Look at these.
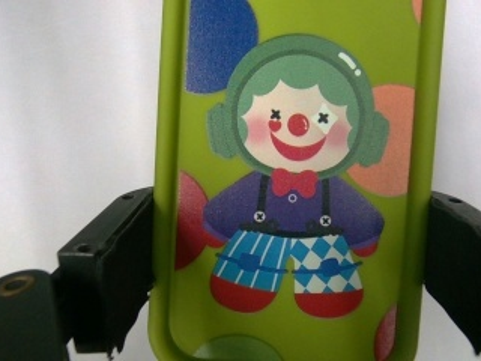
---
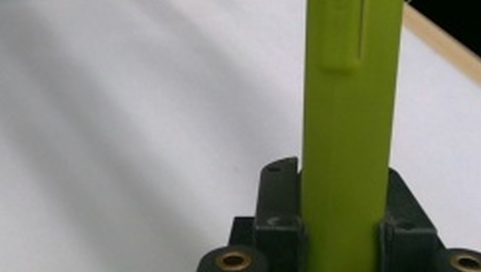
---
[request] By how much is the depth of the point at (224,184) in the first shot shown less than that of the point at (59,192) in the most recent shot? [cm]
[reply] 10.4
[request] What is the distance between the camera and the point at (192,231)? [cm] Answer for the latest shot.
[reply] 18.3
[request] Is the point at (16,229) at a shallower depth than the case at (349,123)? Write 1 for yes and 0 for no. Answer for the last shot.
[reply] 0
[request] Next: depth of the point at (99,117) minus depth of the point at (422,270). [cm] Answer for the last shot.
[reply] 14.5
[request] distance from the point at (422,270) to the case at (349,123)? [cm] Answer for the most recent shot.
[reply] 2.8
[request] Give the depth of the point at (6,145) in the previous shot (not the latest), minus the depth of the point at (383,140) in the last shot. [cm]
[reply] 10.9
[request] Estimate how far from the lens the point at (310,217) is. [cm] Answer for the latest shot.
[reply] 7.4
